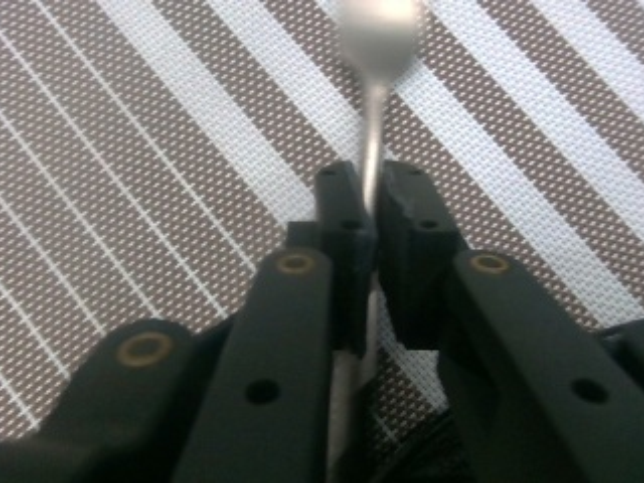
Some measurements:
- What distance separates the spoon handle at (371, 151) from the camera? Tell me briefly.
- 4.2 inches, roughly.
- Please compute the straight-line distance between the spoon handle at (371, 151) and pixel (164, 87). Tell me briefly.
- Somewhere around 2.2 inches.
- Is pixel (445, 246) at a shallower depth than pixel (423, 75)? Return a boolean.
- True
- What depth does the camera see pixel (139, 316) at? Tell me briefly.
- Roughly 4.2 inches from the viewpoint.
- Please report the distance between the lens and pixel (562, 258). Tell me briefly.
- 4.2 inches or so.
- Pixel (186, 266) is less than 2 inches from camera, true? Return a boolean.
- False
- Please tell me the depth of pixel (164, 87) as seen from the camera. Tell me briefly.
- Looks like 4.5 inches.
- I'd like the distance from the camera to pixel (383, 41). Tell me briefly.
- Depth: 4.3 inches.
